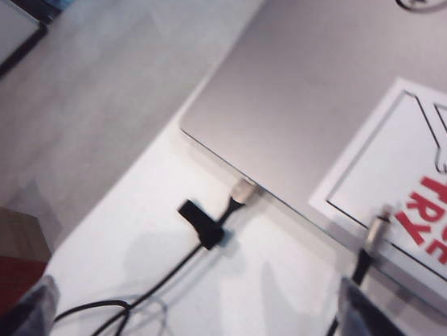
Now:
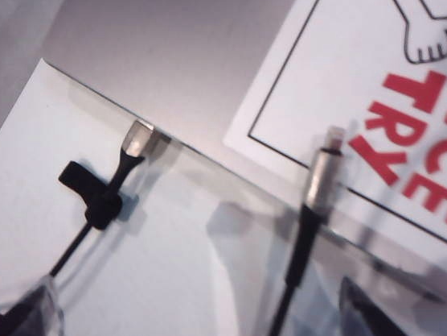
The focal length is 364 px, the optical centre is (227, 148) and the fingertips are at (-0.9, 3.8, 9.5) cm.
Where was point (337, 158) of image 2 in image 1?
[386, 223]
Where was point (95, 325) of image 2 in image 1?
[191, 318]
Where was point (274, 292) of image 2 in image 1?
[331, 309]
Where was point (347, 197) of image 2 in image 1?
[390, 249]
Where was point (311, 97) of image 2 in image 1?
[372, 182]
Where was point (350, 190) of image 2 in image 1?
[393, 245]
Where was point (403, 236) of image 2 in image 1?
[424, 277]
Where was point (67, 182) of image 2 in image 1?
[183, 213]
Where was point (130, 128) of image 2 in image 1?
[237, 182]
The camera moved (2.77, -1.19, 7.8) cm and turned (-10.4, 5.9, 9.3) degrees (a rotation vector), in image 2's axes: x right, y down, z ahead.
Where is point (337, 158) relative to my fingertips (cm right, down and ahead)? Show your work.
Same point in image 1: (386, 223)
Lens distortion: small
With the camera's turn undone = (386, 223) rotated by (10.4, -5.9, -9.3) degrees = (346, 132)
Shift in y = 132 − 158 = -26 px
Pixels from centre = 132 − 148 = -16 px
Depth = (focal length × move down − pixels from centre × move ahead) ÷ shift = (364 × (-1.19) − (-16) × 7.8) ÷ (-26) = (-433.16 − (-124.8)) ÷ (-26) = -308.36 ÷ (-26) = 11.9 cm
Right of the camera = (x − centre x) × depth ÷ focal length = (337 − 227) × 11.9 ÷ 364 = 3.6 cm
Down from the camera = (y − centre y) × depth ÷ focal length = (158 − 148) × 11.9 ÷ 364 = 0.3 cm
Offset = (right, down, depth) − fingertips = (3.6, 0.3, 11.9) − (-0.9, 3.8, 9.5) = (4.5, -3.5, 2.4) cm
Between the fingers? no
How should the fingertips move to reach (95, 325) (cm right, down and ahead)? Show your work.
Same point in image 1: (191, 318)
Lens distortion: small
With the camera's turn undone = (191, 318) rotated by (10.4, -5.9, -9.3) degrees = (178, 251)
Shift in x = 178 − 95 = 83 px
Pixels from centre = 178 − 227 = -49 px
Depth = (focal length × move right − pixels from centre × move ahead) ÷ shift = (364 × 2.77 − (-49) × 7.8) ÷ 83 = (1008.28 − (-382.2)) ÷ 83 = 1390.48 ÷ 83 = 16.8 cm
Right of the camera = (x − centre x) × depth ÷ focal length = (95 − 227) × 16.8 ÷ 364 = -6.1 cm
Down from the camera = (y − centre y) × depth ÷ focal length = (325 − 148) × 16.8 ÷ 364 = 8.2 cm
Offset = (right, down, depth) − fingertips = (-6.1, 8.2, 16.8) − (-0.9, 3.8, 9.5) = (-5.2, 4.4, 7.3) cm
Between the fingers? no
